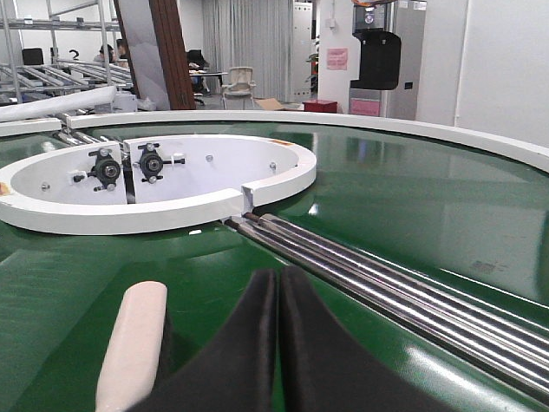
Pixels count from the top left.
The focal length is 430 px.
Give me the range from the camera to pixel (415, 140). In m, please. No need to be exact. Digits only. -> 1.3
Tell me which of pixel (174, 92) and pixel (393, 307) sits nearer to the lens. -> pixel (393, 307)
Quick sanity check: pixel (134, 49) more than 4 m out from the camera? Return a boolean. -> false
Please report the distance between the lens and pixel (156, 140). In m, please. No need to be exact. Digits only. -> 1.1
